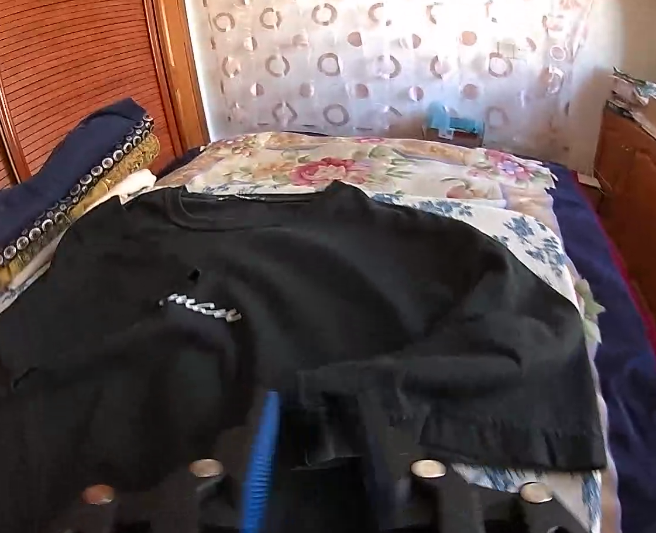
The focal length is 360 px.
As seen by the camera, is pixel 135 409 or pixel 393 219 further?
pixel 393 219

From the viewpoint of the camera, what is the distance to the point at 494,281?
0.20 metres

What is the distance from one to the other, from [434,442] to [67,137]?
50.2 centimetres

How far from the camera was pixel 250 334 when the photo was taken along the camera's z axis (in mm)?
200

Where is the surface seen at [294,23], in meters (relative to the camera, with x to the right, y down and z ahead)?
(-0.167, -1.365, 1.701)

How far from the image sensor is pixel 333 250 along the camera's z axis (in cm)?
25.2

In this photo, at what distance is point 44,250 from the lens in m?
0.34

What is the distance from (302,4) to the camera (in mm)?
1622

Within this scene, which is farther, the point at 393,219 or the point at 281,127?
the point at 281,127

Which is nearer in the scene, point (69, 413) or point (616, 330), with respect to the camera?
point (69, 413)

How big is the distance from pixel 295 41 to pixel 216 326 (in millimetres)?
2030

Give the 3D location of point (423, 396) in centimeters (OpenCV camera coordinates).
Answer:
(4.0, 5.3, 14.2)

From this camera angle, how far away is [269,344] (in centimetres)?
19.2

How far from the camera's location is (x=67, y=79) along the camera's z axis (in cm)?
77.0

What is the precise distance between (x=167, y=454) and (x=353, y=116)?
203.8cm

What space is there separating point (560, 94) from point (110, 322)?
81.68 inches

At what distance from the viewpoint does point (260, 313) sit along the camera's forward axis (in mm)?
212
